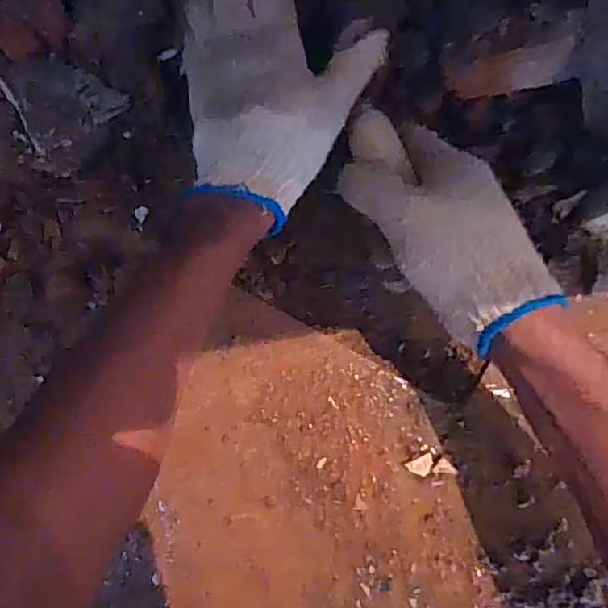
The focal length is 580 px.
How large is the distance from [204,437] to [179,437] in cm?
2.0

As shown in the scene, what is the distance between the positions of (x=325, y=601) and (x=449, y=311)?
25.1 cm

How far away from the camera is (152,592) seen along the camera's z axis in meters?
0.44

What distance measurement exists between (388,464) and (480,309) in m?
0.17

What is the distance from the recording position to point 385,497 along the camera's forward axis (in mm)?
455

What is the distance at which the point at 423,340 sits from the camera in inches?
18.58

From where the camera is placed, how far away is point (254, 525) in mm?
451

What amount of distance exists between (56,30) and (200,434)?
12.26 inches

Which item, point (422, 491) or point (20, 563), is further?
point (422, 491)

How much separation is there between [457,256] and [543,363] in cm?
7.3

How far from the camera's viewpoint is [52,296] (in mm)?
437

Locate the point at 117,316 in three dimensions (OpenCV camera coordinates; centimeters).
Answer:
(-14.8, 1.0, 43.6)

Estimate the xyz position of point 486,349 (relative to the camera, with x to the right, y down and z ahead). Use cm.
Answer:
(10.1, 2.7, 35.7)

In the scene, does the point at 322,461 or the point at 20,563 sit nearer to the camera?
the point at 20,563

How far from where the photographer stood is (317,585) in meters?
0.45

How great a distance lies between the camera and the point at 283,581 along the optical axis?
449 mm

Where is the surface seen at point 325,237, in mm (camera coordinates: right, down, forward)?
(13, -52, 468)

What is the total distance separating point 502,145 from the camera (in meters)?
0.47

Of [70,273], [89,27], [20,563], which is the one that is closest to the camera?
[20,563]

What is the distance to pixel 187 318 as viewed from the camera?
17.86 inches

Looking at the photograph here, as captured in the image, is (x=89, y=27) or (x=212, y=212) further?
(x=212, y=212)

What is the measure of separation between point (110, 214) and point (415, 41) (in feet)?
0.86

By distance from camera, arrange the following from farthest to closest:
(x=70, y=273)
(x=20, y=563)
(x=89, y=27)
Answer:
(x=70, y=273)
(x=89, y=27)
(x=20, y=563)
